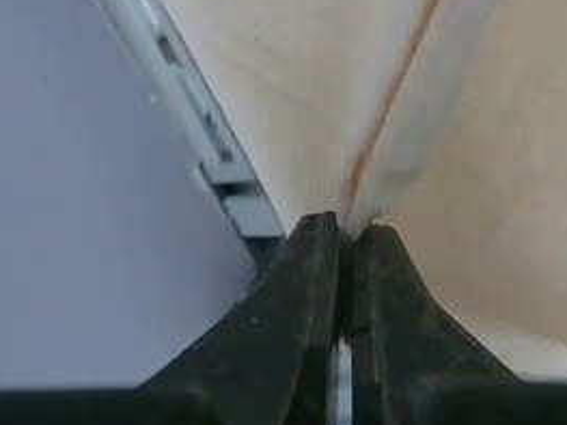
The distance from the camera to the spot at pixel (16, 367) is 376 mm.
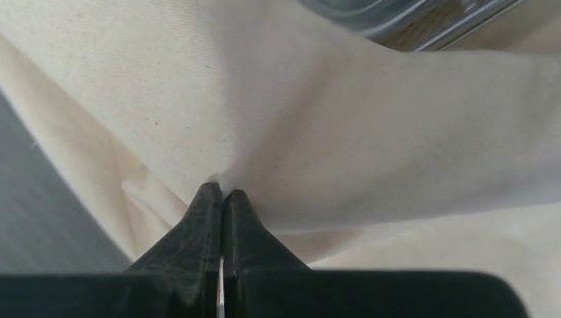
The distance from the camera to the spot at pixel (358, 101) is 185 mm.
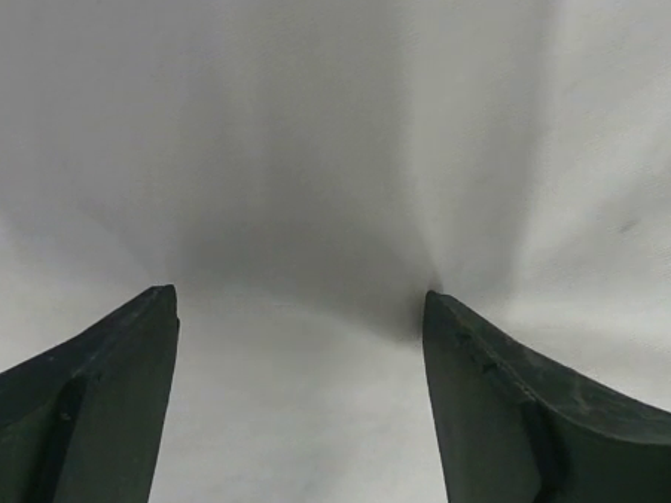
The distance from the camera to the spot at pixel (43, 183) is 140 mm.
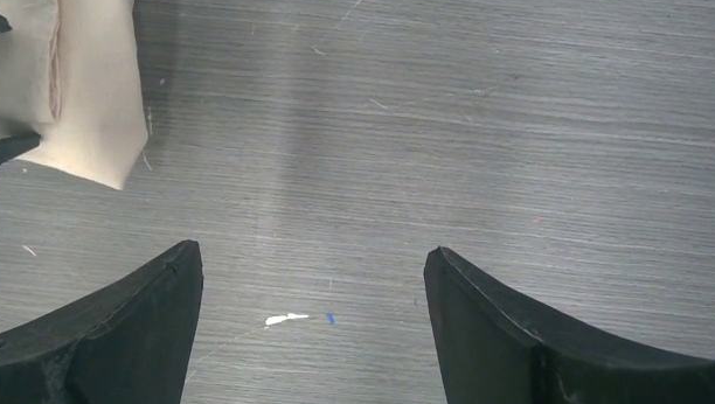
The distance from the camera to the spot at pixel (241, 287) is 314 mm.
